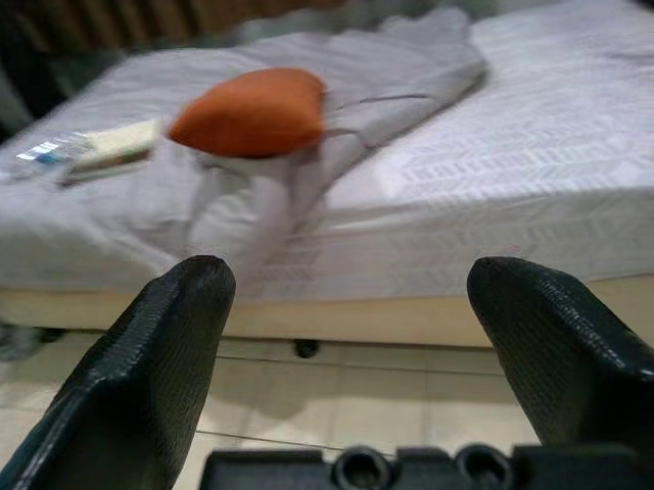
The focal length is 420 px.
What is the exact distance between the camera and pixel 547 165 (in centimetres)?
62.5

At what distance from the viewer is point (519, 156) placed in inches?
25.78

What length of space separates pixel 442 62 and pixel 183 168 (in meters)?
0.640

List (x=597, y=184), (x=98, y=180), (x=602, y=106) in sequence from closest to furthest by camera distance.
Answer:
(x=597, y=184), (x=602, y=106), (x=98, y=180)

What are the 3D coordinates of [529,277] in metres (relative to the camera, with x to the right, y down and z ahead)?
(0.039, 0.007, 0.079)

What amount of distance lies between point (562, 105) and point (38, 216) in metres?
1.024

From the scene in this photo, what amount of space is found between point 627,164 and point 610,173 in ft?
0.096

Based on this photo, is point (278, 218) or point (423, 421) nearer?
point (278, 218)

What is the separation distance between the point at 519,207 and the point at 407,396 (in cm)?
46.4

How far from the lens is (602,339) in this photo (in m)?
0.062

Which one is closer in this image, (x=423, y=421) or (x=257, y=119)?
(x=257, y=119)

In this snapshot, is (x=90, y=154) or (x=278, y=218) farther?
(x=90, y=154)

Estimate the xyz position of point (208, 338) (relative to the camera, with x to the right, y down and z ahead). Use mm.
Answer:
(-24, 20, 84)

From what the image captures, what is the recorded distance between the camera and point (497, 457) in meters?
0.051

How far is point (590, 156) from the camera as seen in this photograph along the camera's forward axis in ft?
2.030

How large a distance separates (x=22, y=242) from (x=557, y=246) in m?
0.983

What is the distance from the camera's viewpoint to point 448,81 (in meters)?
0.834

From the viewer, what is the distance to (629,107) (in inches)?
27.19

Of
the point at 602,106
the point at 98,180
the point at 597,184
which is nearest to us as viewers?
the point at 597,184

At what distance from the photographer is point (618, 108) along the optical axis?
2.281 ft

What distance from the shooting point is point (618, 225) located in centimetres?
59.1

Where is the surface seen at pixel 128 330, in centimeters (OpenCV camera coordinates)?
(-3.2, 1.4, 6.5)

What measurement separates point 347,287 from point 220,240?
0.246 meters
